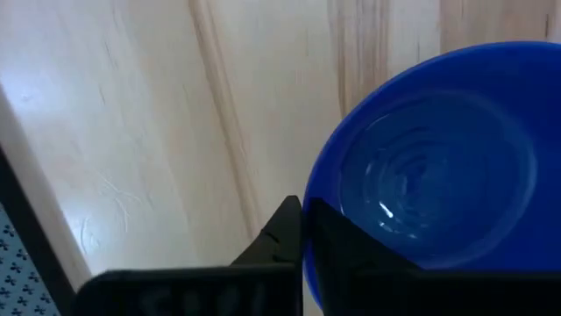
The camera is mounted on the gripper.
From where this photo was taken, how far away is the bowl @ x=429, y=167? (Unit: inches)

4.9 in.

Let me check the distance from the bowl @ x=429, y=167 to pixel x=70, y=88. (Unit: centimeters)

16.9 cm.

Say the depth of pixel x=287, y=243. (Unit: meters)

0.069 m.

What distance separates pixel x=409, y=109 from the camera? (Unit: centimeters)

11.5 cm.

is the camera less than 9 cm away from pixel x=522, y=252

No.

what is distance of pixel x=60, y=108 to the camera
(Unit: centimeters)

13.6 cm.

